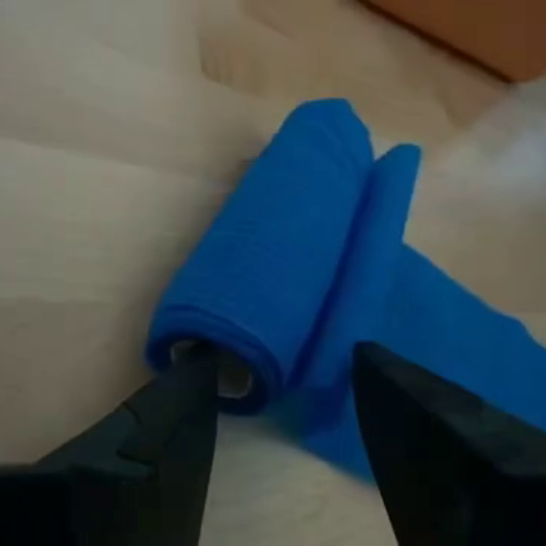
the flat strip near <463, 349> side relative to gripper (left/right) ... Right.
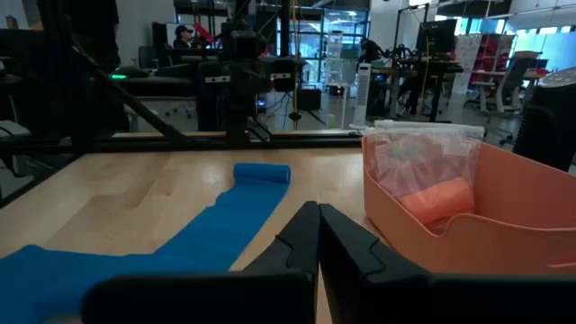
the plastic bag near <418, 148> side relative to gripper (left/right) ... Right.
